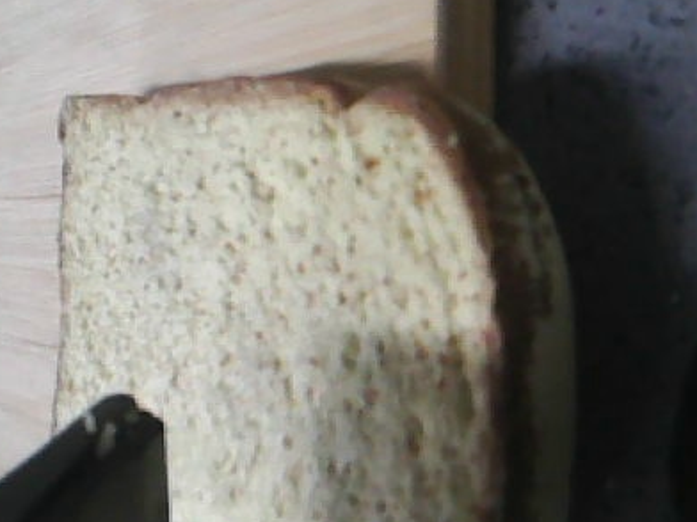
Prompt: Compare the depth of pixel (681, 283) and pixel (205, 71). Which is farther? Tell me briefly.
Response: Looking at pixel (681, 283) and pixel (205, 71), the one further back is pixel (205, 71).

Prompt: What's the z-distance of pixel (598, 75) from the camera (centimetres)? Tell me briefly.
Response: The camera is separated from pixel (598, 75) by 14.6 cm.

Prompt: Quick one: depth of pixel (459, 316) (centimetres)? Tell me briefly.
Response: Pixel (459, 316) lies at roughly 12.2 cm from the camera.

